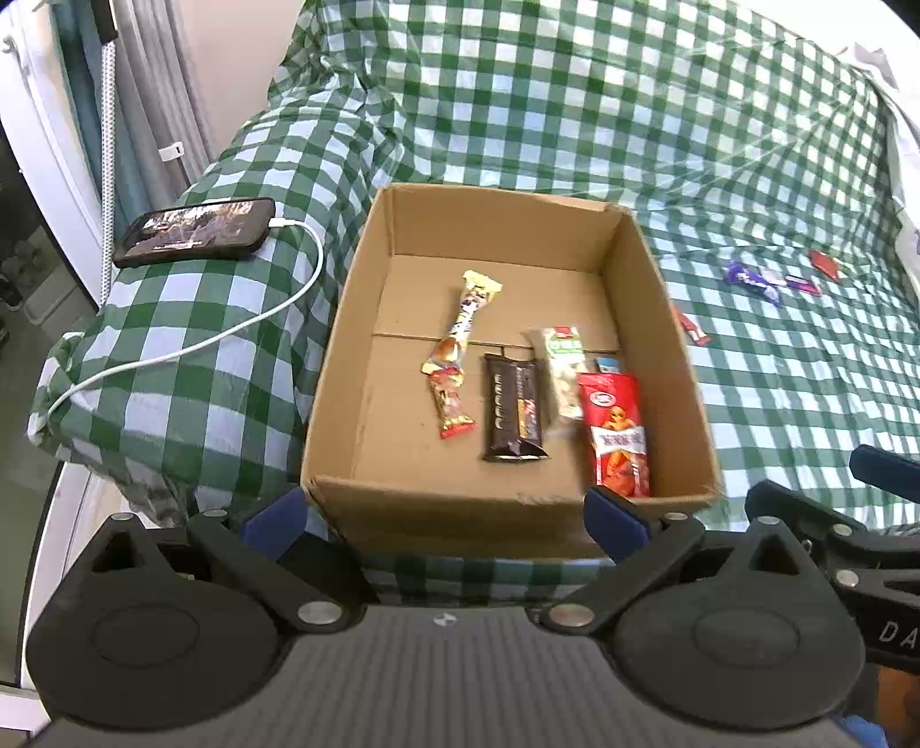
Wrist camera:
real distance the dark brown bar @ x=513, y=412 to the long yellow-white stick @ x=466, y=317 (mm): 103
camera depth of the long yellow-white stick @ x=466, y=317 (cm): 40.3
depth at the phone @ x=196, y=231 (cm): 31.3
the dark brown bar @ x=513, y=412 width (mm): 48
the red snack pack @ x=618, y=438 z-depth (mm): 341
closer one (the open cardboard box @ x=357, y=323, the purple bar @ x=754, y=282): open cardboard box
